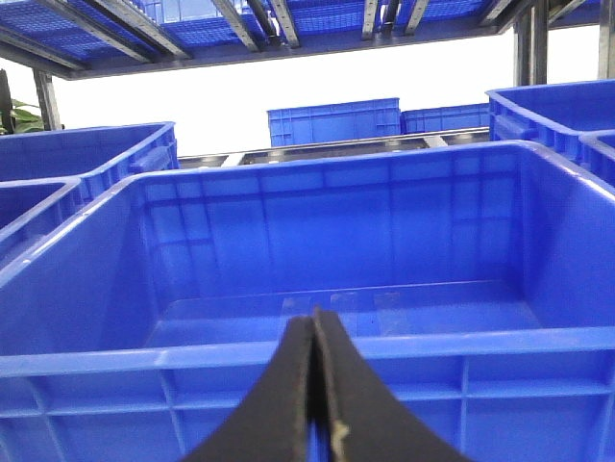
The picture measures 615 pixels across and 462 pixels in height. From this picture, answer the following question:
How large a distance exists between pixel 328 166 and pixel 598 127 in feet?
1.835

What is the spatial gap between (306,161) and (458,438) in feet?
1.092

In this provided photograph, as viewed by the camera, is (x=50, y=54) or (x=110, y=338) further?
(x=50, y=54)

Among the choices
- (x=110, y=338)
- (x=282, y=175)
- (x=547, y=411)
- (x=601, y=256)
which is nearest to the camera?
(x=547, y=411)

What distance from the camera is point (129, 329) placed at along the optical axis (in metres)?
0.471

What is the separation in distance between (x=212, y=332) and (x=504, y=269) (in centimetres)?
32.9

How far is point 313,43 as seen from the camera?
2.072m

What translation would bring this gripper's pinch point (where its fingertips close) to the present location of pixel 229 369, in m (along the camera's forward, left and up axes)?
(0.103, 0.038, -0.037)

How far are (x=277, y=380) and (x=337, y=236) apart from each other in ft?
1.469

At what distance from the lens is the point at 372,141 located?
118.0 cm

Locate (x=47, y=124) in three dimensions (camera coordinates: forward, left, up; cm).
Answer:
(208.7, 112.3, 41.6)

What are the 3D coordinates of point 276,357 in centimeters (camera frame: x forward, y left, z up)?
(9.2, 0.5, -2.6)

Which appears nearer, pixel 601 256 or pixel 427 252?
pixel 601 256

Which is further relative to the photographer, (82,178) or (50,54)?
(50,54)

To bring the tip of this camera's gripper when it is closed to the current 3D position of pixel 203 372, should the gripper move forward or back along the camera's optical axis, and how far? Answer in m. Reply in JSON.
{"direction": "forward", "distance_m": 0.105}

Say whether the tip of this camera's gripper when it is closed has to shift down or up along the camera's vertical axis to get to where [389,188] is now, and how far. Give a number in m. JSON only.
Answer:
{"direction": "up", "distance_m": 0.066}

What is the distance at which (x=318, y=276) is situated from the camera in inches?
21.67

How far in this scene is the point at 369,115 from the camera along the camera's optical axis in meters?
1.528

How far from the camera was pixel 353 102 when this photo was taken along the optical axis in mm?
1523

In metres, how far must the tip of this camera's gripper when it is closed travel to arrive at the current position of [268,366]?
0.030

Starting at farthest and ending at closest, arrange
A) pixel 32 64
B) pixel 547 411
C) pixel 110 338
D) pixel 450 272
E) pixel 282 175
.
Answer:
pixel 32 64, pixel 450 272, pixel 282 175, pixel 110 338, pixel 547 411

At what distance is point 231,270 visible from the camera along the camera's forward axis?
0.554m

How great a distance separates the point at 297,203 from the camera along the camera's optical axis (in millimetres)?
516

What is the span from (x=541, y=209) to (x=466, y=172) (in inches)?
3.26

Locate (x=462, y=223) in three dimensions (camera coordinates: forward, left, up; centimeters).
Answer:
(51.7, -17.2, -0.4)

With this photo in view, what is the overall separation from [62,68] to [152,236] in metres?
1.887

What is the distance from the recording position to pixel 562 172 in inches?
15.77
